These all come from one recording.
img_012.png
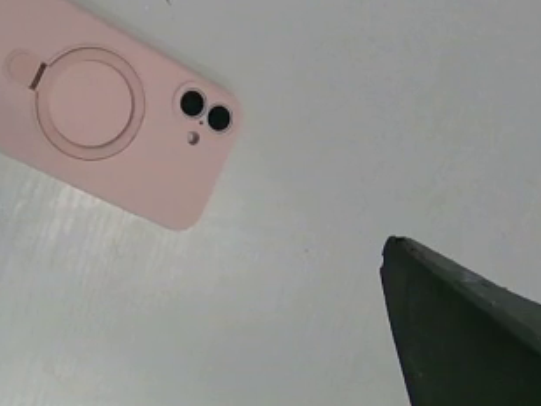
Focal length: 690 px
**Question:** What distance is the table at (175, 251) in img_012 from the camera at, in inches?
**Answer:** 14.9 inches

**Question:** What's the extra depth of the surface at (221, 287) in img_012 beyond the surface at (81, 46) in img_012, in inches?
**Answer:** 2.5 inches

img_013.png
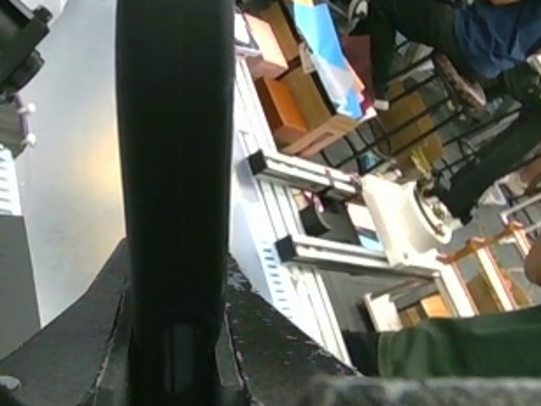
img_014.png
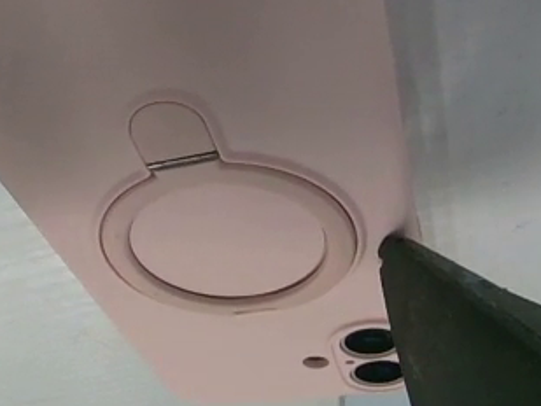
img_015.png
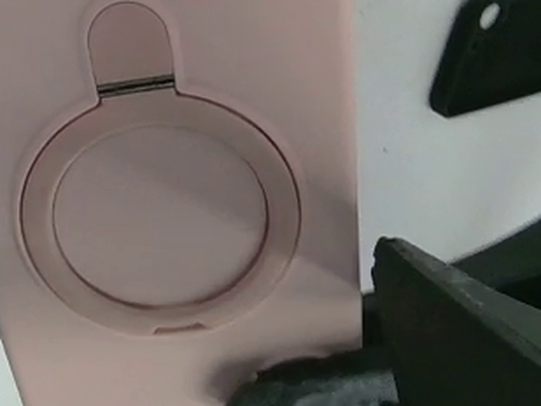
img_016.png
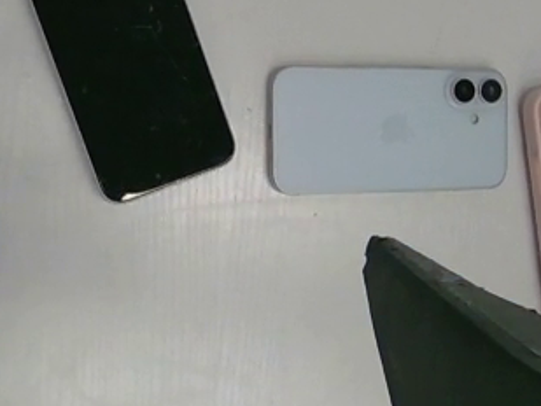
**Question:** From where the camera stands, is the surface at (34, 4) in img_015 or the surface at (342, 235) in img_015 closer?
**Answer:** the surface at (34, 4) in img_015

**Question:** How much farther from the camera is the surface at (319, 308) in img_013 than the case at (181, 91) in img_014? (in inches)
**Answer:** 30.5 inches

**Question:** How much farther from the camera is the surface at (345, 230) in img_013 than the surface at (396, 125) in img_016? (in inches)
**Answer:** 25.1 inches

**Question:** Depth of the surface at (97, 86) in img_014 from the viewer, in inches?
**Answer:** 4.6 inches

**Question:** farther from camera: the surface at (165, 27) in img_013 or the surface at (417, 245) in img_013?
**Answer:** the surface at (417, 245) in img_013

